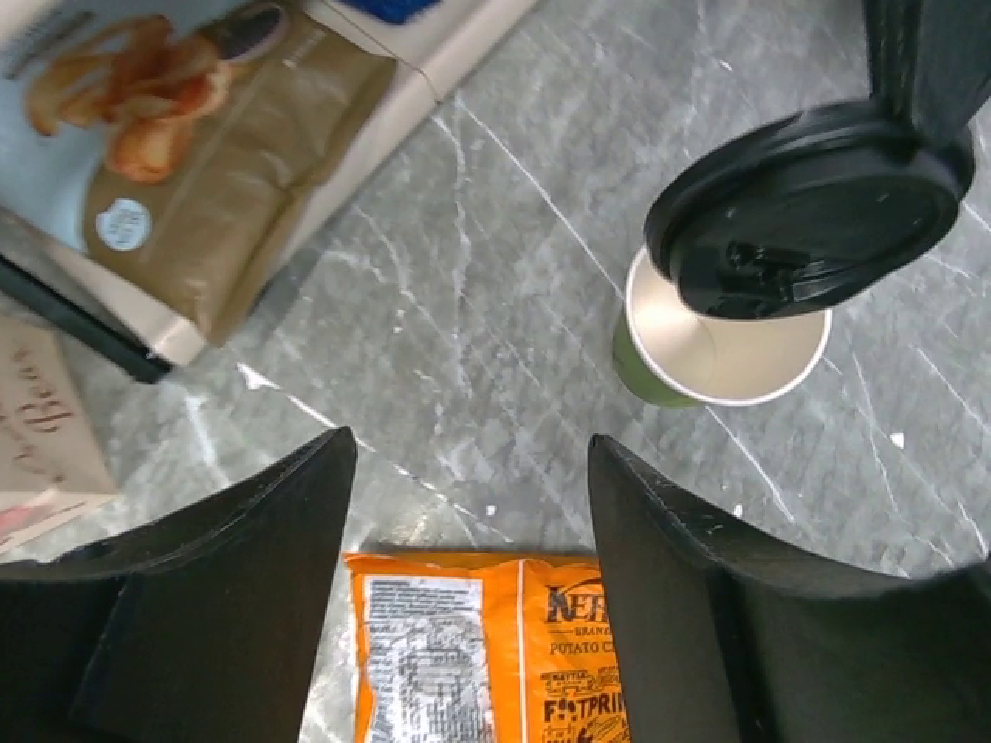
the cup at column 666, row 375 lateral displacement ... 3.0 inches right.
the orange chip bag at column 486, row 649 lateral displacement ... 0.1 inches right.
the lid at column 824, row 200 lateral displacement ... 3.5 inches right.
